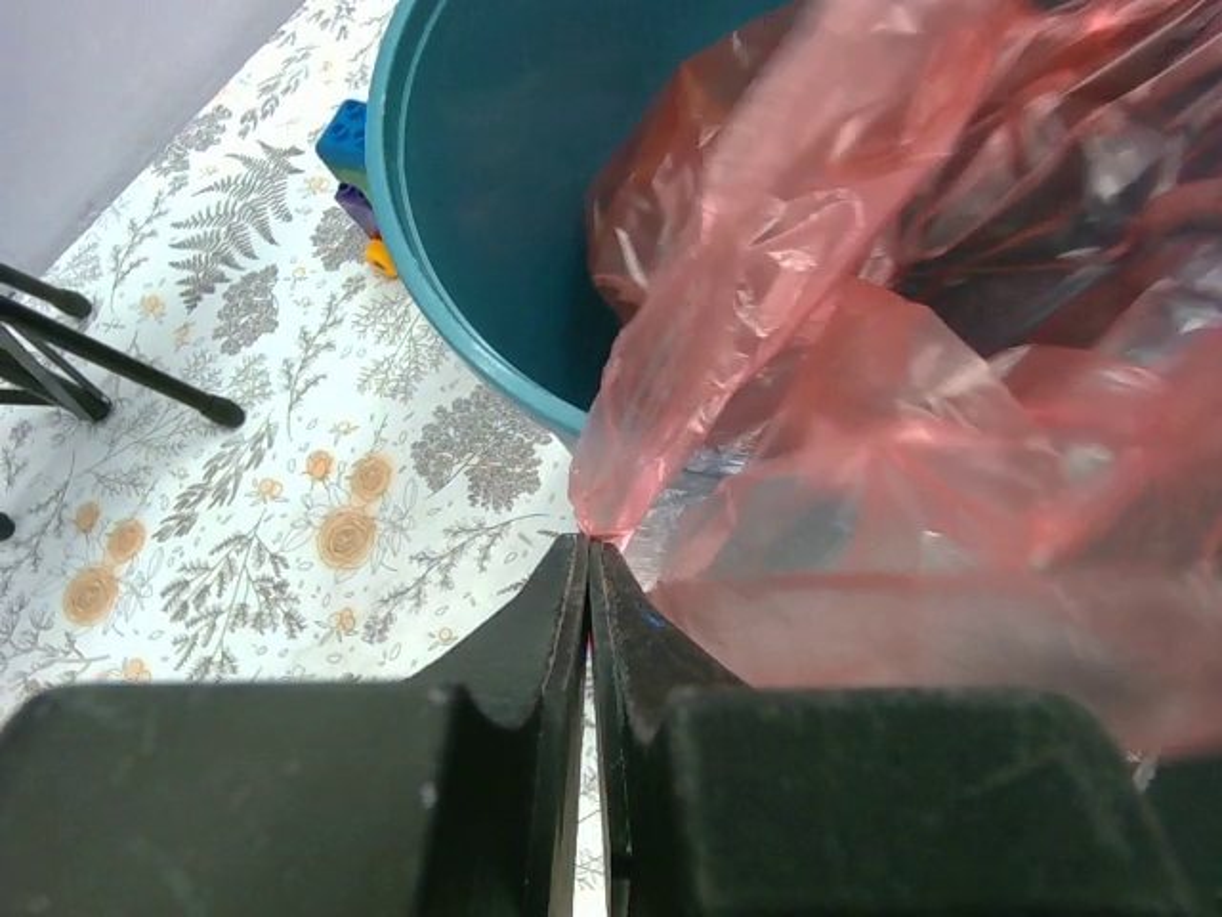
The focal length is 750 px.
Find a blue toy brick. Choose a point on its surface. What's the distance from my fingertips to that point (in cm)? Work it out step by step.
Where the fingertips would meet: at (589, 556), depth ≈ 14.9 cm
Blue toy brick: at (340, 144), depth ≈ 41.4 cm
Forward = object depth - fingertip depth = 41.4 - 14.9 = 26.5 cm
Right of the fingertips ≈ -14.1 cm
Down from the fingertips ≈ -19.6 cm
Straight-line distance = √(forward² + right² + down²) = √(26.5² + (-14.1)² + (-19.6)²) = 35.8 cm
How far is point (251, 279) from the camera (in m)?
0.55
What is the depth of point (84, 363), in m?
0.56
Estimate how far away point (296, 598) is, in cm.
46.5
